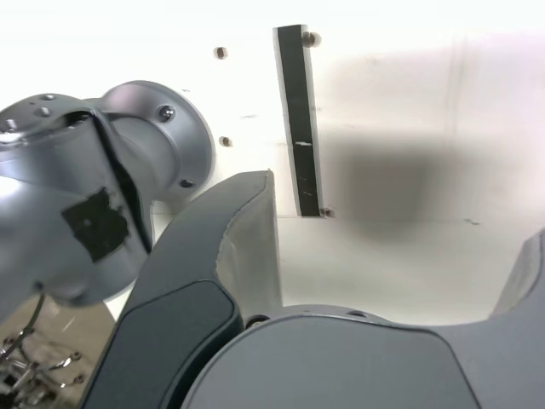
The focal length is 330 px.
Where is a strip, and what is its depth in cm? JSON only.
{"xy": [297, 119], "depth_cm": 24.6}
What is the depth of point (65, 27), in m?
0.248
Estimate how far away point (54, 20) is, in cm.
24.7
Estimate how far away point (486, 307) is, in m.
0.300
